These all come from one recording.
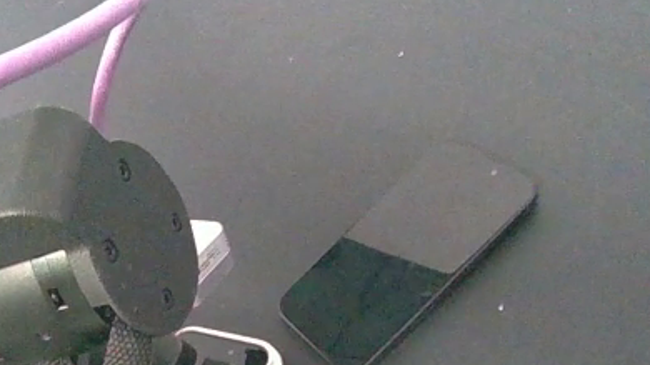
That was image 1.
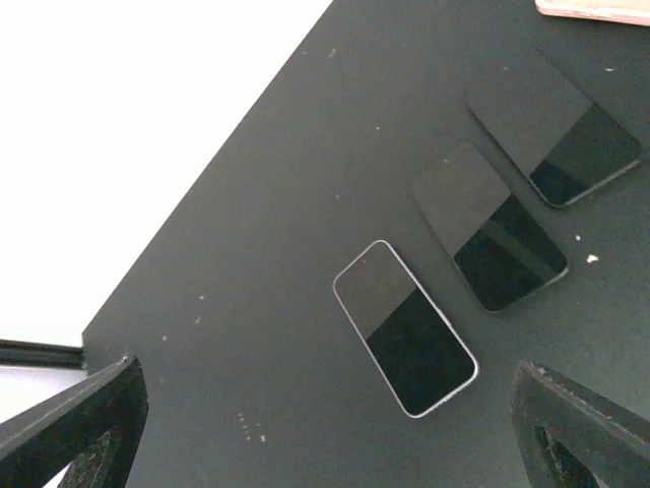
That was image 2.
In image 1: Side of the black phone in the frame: right.
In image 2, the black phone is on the right.
